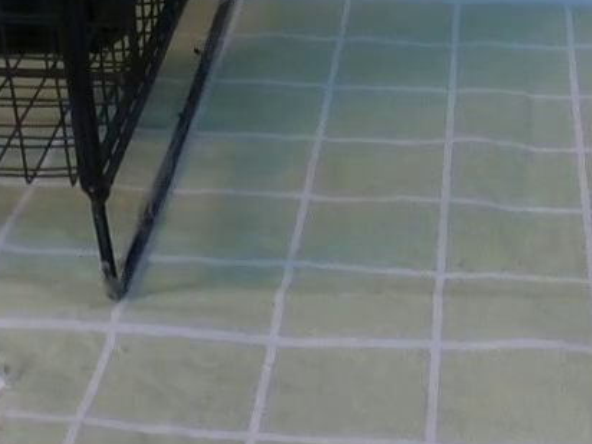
Input: Tell me which of the spot at pixel (104,430) and the spot at pixel (336,165) is more distant from the lens.
Output: the spot at pixel (336,165)
Input: Tell me which of the spot at pixel (194,115) and the spot at pixel (276,332) is more distant from the lens.
Output: the spot at pixel (194,115)
Input: Is the gap between the camera and the spot at pixel (147,338) smaller than 100 cm?
Output: yes
Input: please estimate depth for the spot at pixel (499,342)
Output: 39.5 cm
Input: depth from camera for the spot at pixel (229,365)
Output: 38.8 cm
